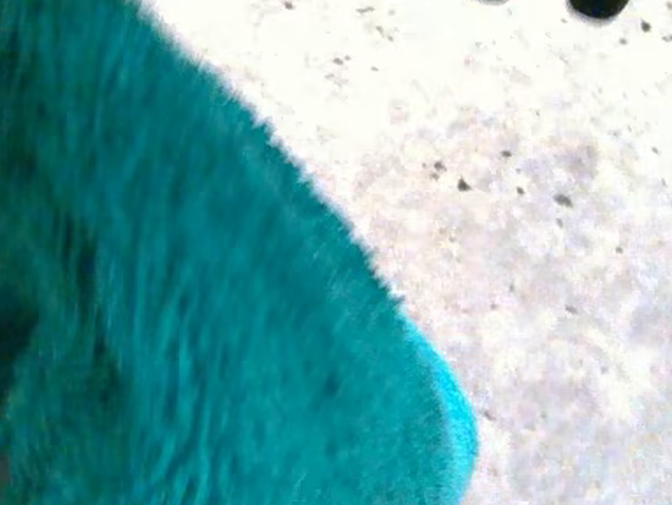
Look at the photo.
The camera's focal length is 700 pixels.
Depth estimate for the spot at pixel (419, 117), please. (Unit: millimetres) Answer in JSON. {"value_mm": 525}
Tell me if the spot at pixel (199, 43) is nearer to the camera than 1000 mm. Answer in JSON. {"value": true}
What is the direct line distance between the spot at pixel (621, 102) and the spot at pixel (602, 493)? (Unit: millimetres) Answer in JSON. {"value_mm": 288}
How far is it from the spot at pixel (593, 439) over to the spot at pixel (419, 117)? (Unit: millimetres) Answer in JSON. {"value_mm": 270}
